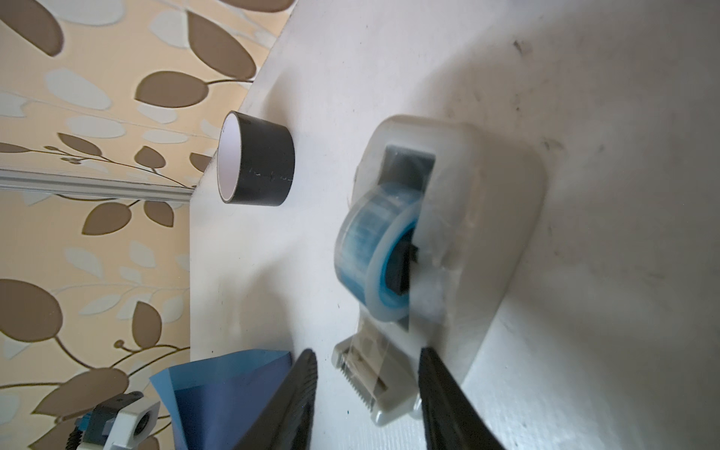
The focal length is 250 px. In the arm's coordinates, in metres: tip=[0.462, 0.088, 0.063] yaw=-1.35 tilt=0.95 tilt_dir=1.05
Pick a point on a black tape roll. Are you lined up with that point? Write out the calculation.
Black tape roll: at (253, 163)
Where the gripper would land if lowered vertically: (399, 348)
Error right in the image ≈ -0.154 m
Error up in the image ≈ 0.112 m
Image right, in the arm's axes = (cos(yaw), sin(yaw)) = (cos(-1.35), sin(-1.35)) = (0.219, -0.976)
Image up, in the arm's axes = (-sin(yaw), cos(yaw)) = (0.976, 0.219)
Move = error right × image right + error up × image up = -0.154 × (0.219, -0.976) + 0.112 × (0.976, 0.219) = (0.076, 0.175) m
Target = tip + move = (0.462, 0.088) + (0.076, 0.175) = (0.538, 0.263) m
Length of the move = √(0.076² + 0.175²) = 0.191 m
Lined up (within 0.02 m)? 0.191 ≥ 0.02, so no
